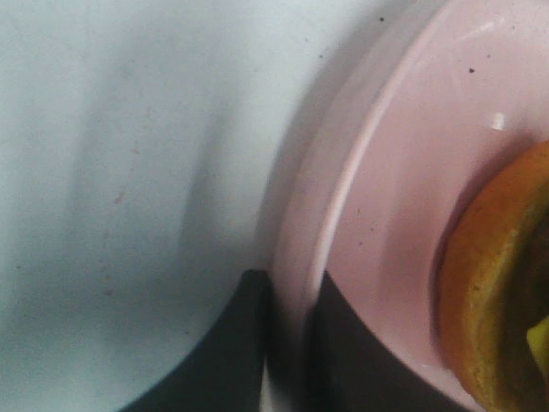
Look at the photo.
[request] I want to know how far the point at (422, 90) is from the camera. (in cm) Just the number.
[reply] 15.5
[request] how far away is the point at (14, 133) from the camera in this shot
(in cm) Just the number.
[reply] 9.8
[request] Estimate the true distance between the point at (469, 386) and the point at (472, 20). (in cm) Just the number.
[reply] 12.7
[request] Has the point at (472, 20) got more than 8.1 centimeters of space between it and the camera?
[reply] yes
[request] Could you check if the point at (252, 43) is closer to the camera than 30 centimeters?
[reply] yes
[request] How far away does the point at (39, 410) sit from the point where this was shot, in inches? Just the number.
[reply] 4.4
